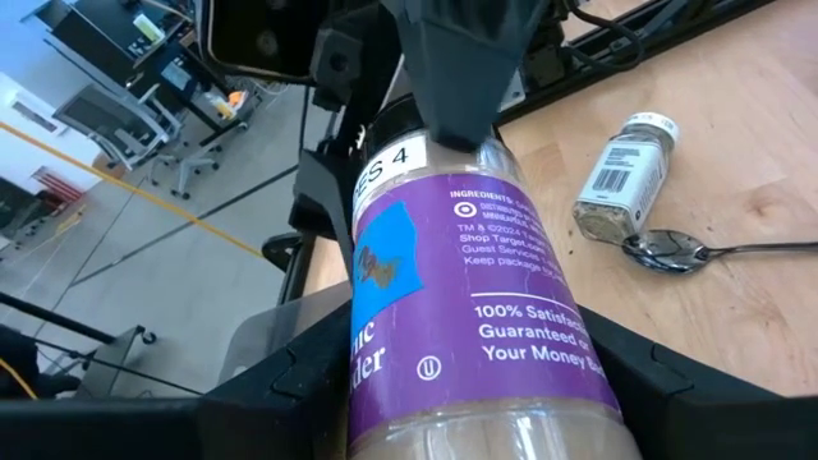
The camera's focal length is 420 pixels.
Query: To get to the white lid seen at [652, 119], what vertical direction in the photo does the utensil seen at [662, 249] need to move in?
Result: Up.
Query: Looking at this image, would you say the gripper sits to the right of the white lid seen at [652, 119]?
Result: No.
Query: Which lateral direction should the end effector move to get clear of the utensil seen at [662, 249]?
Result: Left.
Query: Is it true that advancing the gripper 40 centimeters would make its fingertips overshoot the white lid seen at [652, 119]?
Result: Yes.
